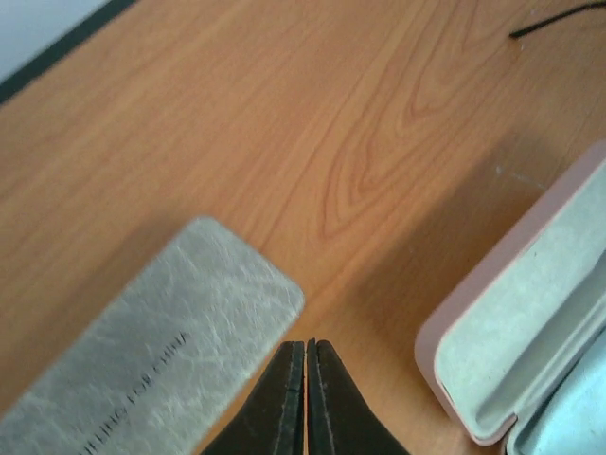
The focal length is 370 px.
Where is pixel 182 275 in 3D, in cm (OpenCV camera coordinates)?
(-5.1, 2.0, 15.9)

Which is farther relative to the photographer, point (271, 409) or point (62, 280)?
point (62, 280)

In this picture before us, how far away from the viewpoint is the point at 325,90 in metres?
0.235

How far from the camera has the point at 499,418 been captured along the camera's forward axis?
0.563 feet

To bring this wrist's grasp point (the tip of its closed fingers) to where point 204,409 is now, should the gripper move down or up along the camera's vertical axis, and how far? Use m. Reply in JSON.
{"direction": "down", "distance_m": 0.036}

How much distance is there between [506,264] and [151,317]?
0.152 meters

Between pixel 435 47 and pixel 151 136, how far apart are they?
0.196 meters

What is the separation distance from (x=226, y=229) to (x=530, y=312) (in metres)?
0.157

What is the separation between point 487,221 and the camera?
214mm

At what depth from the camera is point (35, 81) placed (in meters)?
0.226

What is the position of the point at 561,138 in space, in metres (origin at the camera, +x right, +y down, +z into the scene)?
(0.168, -0.058, 0.235)

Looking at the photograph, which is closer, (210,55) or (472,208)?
(472,208)

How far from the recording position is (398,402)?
0.181 metres

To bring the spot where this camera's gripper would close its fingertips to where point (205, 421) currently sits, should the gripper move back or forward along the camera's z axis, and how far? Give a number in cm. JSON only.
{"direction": "forward", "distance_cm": 4.8}

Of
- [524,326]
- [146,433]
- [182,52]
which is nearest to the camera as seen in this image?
[146,433]

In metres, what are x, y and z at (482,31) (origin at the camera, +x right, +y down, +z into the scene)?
(0.129, -0.139, 0.258)

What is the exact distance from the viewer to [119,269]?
0.193m

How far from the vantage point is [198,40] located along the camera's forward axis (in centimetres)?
24.1

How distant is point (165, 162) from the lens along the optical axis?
0.213 m

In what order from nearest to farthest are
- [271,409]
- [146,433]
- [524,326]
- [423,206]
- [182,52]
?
[271,409]
[146,433]
[524,326]
[423,206]
[182,52]

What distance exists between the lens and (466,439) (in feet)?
0.584

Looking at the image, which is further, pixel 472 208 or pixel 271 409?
pixel 472 208

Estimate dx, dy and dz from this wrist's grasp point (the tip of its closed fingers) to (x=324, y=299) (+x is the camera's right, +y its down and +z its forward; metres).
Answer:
(0.011, 0.002, 0.100)

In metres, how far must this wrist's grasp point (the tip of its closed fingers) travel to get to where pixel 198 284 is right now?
0.078

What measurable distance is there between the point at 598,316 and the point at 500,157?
10.2 cm

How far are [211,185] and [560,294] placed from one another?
197 mm

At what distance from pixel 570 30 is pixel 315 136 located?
0.207 meters
